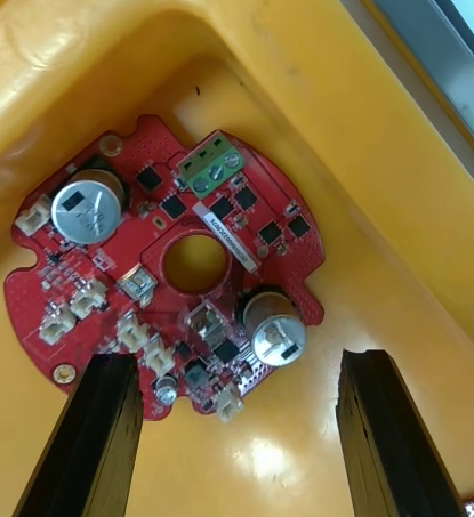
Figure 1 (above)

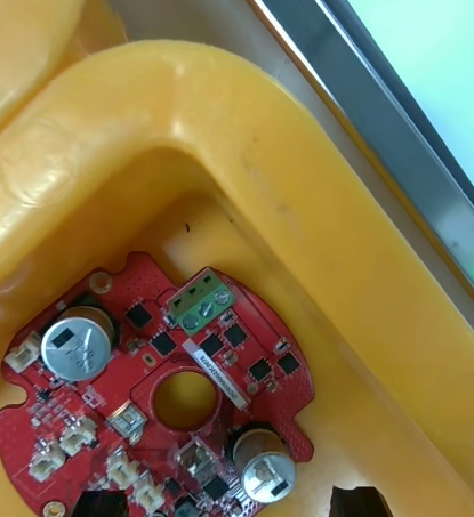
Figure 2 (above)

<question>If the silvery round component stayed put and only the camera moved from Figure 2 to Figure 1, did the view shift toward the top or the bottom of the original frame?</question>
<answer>The bottom</answer>
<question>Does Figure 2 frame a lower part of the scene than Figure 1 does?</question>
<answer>No</answer>
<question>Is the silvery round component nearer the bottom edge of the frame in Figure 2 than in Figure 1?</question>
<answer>Yes</answer>
